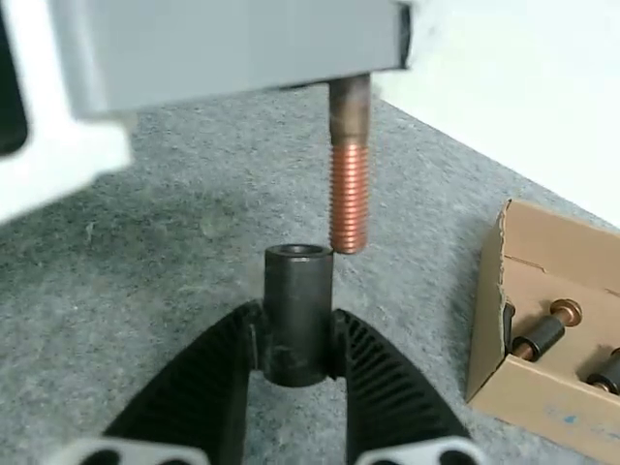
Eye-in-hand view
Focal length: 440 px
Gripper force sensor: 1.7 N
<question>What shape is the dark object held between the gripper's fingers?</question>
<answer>It is a cylinder with an opening in its top.</answer>
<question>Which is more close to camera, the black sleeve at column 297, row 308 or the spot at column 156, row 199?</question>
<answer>The nearer one is the black sleeve at column 297, row 308.</answer>
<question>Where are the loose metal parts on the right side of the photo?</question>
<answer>They are inside an open cardboard box.</answer>
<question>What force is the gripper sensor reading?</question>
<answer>1.7 N</answer>
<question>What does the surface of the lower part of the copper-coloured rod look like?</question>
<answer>It is covered in ridged screw threads.</answer>
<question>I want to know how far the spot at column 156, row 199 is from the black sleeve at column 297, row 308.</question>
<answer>Somewhere around 25.1 cm.</answer>
